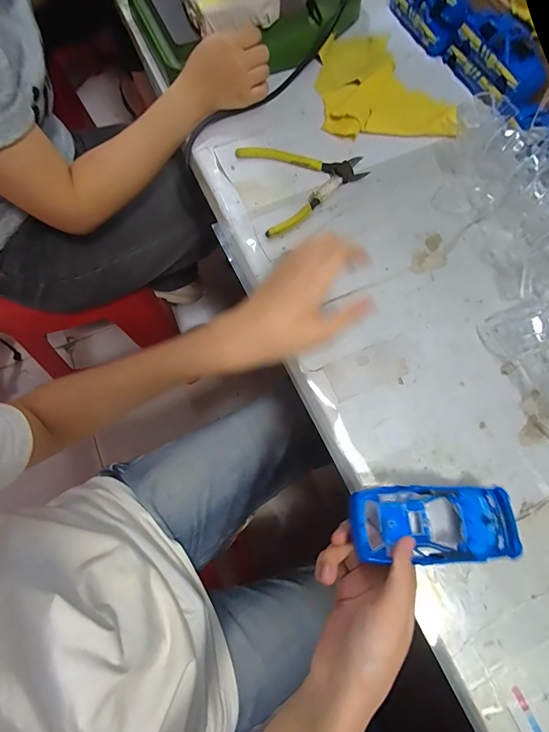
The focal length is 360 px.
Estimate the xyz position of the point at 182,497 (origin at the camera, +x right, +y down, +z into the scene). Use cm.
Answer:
(-12.2, 17.4, 48.0)

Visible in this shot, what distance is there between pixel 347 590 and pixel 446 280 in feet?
1.028

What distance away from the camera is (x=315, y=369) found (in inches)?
13.88

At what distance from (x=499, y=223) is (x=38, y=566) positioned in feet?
1.983

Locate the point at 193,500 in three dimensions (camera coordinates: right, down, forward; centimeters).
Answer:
(-10.7, 17.9, 48.3)

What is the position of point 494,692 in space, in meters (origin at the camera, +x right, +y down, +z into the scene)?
(0.163, 0.242, 0.269)

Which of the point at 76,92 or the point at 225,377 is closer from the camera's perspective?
the point at 225,377

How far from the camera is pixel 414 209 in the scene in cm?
41.8

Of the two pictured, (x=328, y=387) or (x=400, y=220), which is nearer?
(x=328, y=387)

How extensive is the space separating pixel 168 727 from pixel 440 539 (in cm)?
31.1

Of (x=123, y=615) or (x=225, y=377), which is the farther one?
(x=225, y=377)

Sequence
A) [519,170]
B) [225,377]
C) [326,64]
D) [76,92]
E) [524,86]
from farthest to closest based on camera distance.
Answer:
[76,92] > [225,377] > [326,64] > [524,86] > [519,170]

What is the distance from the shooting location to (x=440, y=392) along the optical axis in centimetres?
34.4

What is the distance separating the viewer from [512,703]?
0.265 metres

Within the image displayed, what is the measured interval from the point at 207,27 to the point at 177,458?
53.3 centimetres

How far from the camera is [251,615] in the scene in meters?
0.496

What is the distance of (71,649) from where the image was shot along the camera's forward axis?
303 mm

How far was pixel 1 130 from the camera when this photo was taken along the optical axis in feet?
1.094

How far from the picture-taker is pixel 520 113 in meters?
0.444

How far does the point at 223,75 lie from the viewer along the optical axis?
0.421 meters

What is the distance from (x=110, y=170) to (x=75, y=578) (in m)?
0.436

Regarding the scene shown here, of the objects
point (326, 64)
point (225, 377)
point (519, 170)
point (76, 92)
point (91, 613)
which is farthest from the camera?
point (76, 92)

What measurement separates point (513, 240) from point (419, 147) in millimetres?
162
